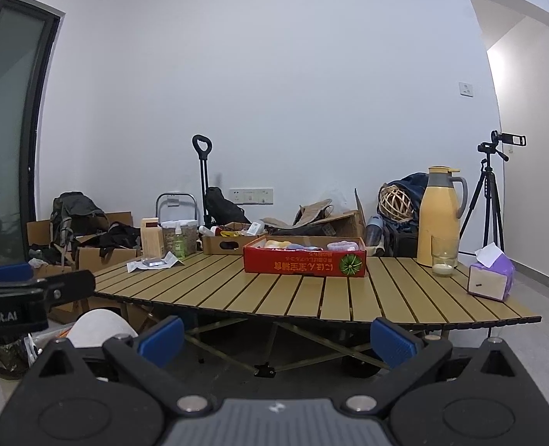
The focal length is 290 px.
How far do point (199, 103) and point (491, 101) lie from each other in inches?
70.89

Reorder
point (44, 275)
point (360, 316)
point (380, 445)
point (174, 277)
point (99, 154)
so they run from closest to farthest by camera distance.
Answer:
1. point (380, 445)
2. point (360, 316)
3. point (174, 277)
4. point (44, 275)
5. point (99, 154)

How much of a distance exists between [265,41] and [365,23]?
0.622 metres

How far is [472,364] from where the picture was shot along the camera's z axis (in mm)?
63

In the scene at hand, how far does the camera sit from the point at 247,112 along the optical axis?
62.20 inches

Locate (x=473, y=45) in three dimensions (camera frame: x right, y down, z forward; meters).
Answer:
(1.241, -1.179, 1.239)

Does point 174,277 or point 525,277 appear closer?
point 174,277

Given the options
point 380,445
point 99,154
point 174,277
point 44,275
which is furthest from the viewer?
point 99,154

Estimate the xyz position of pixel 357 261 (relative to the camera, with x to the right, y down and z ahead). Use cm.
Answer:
(21.0, 9.5, 70.5)

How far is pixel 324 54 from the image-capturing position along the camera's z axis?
1.459 m

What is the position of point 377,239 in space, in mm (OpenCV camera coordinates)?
(403, 59, 1081)

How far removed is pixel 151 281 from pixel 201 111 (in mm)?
1259

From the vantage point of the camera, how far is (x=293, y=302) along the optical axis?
55.4 centimetres

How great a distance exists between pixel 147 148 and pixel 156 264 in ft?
3.780

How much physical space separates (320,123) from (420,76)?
2.222 feet

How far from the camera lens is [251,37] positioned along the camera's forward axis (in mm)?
1529

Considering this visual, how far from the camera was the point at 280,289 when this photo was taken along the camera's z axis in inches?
25.40

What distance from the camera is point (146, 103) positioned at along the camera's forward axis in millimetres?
1698

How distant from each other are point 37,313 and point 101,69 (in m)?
2.438

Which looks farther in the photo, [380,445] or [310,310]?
[310,310]

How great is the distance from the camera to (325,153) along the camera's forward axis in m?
1.513

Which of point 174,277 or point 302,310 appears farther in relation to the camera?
point 174,277

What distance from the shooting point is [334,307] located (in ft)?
1.708
